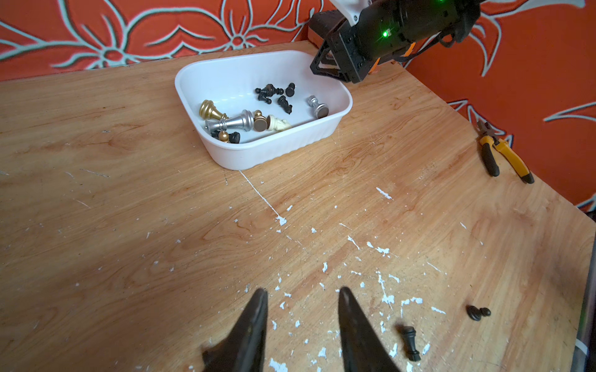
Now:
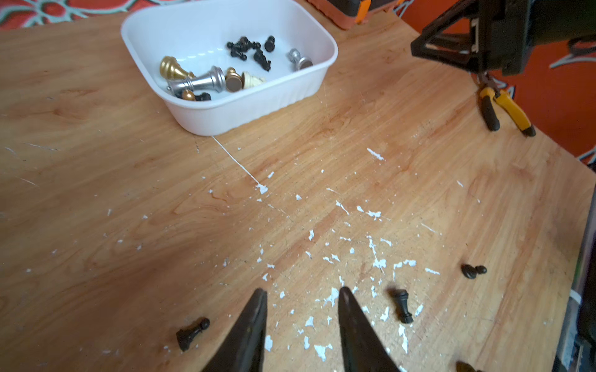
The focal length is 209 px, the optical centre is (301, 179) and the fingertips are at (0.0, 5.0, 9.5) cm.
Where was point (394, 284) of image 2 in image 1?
[401, 321]
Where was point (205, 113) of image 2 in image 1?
[235, 152]
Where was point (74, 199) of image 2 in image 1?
[119, 221]
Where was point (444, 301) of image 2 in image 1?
[450, 341]
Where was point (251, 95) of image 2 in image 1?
[277, 139]
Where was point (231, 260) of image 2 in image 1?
[252, 287]
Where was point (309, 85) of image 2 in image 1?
[326, 129]
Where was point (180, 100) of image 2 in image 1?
[216, 140]
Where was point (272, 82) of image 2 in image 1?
[295, 129]
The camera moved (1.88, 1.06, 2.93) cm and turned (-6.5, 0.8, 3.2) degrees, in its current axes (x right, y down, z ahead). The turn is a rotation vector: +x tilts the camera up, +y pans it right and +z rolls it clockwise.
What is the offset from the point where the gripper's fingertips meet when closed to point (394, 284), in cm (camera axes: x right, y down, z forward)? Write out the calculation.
In image 1: (401, 321)
Lens distortion: small
Corrected for the turn = (401, 321) rotated by (6.5, -0.8, -3.2) degrees = (398, 283)
Shift in x = 398 - 394 = 4 px, too small to triangulate
Depth by eye ≈ 23.2 cm
Right of the camera ≈ 10.3 cm
Down from the camera ≈ 10.9 cm
Offset = (right, down, depth) - fingertips = (10.3, 10.9, 23.2) - (0.0, 5.0, 9.5) = (10.3, 5.9, 13.7) cm
Between the fingers? no
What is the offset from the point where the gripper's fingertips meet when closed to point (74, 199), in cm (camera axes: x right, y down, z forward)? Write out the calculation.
In image 1: (119, 221)
Lens distortion: small
Corrected for the turn = (119, 221) rotated by (6.5, -0.8, -3.2) degrees = (119, 207)
Shift in x = 119 - 74 = 45 px
Pixels from centre = 119 - 301 = -182 px
Depth = (focal length · move right - pixels from centre · move ahead) / shift = (209 · 1.88 - (-182) · 2.93) / 45 = (392.92 - (-533.26)) / 45 = 926.18 / 45 = 20.6 cm
Right of the camera ≈ -22.5 cm
Down from the camera ≈ 1.8 cm
Offset = (right, down, depth) - fingertips = (-22.5, 1.8, 20.6) - (0.0, 5.0, 9.5) = (-22.5, -3.2, 11.1) cm
Between the fingers? no
